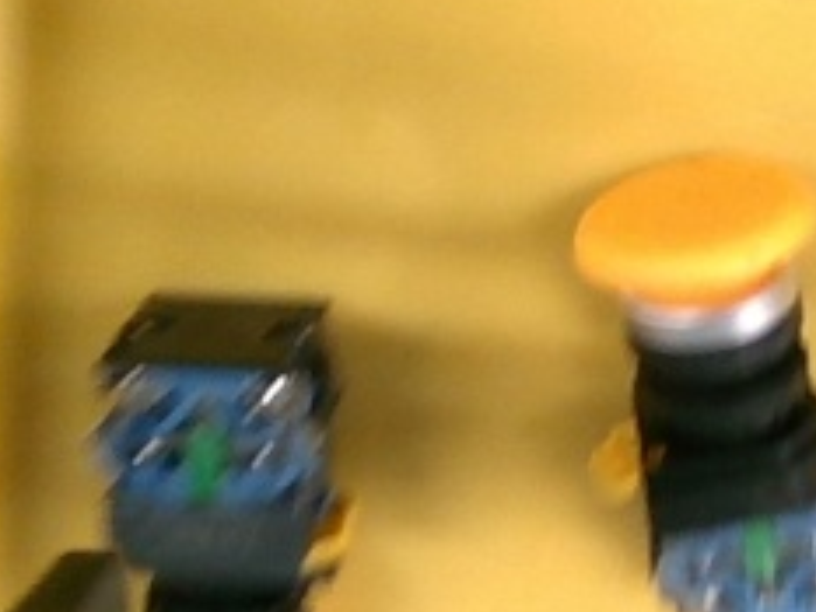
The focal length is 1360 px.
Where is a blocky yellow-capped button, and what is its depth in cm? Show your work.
Position in the image: (691, 229)
Opposite edges: (579, 230), (810, 230)
Span in the image = 810 - 579 = 231 px
True span: about 3.7 cm
Depth = focal length * true span / span in the image = 1360 * 3.7 / 231 = 21.8 cm
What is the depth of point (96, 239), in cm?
23.7
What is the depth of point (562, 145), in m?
0.234
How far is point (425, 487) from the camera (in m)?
0.254
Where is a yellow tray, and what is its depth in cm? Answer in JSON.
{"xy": [131, 26], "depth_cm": 22.5}
